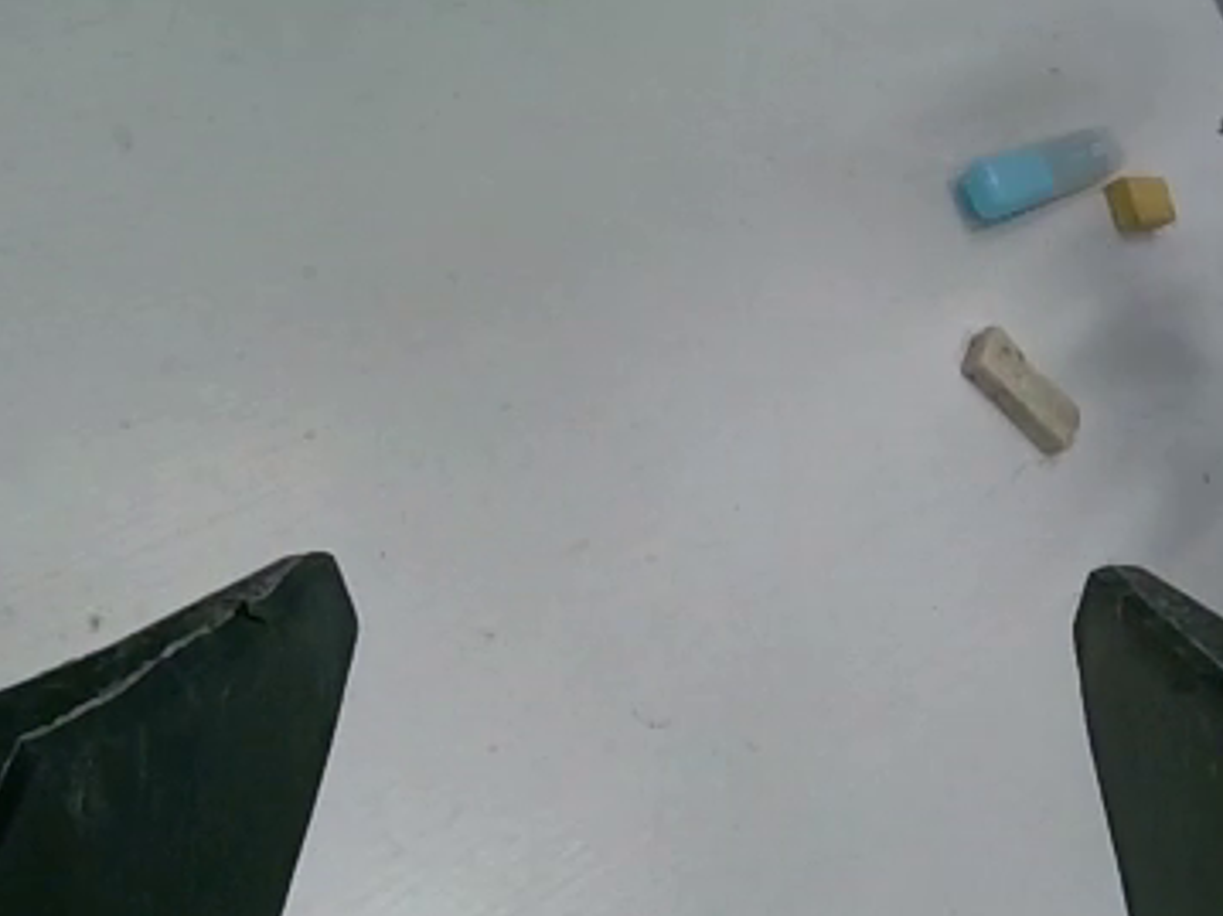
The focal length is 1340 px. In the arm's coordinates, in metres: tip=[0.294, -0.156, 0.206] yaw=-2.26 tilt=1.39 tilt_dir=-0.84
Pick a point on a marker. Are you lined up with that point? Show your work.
Marker: at (1037, 178)
Spot straight below the gripper: (180, 828)
Gap right in the image ≈ 0.277 m
Gap up in the image ≈ 0.284 m
Image right, in the arm's axes = (cos(yaw), sin(yaw)) = (cos(-2.26), sin(-2.26)) = (-0.636, -0.772)
Image up, in the arm's axes = (-sin(yaw), cos(yaw)) = (0.772, -0.636)
Move = gap right × image right + gap up × image up = 0.277 × (-0.636, -0.772) + 0.284 × (0.772, -0.636) = (0.043, -0.394) m
Goal = tip + move = (0.294, -0.156) + (0.043, -0.394) = (0.337, -0.550) m
Distance to move = √(0.043² + (-0.394)²) = 0.396 m
Lined up (within 0.02 m)? 0.396 ≥ 0.02, so no
